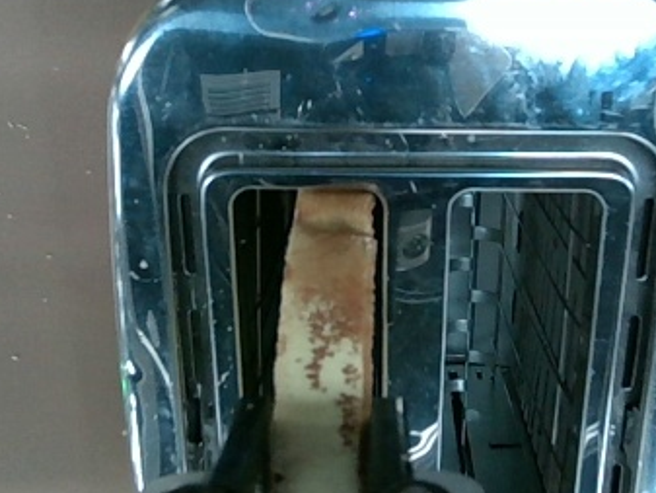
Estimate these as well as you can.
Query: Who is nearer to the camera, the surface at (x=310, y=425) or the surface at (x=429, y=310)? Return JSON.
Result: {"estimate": "surface at (x=310, y=425)"}
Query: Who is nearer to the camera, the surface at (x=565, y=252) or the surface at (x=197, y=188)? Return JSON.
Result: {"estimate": "surface at (x=197, y=188)"}
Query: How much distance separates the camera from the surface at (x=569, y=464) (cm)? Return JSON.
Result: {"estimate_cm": 21.9}
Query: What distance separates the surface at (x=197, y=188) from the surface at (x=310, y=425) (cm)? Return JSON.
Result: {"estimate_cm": 6.2}
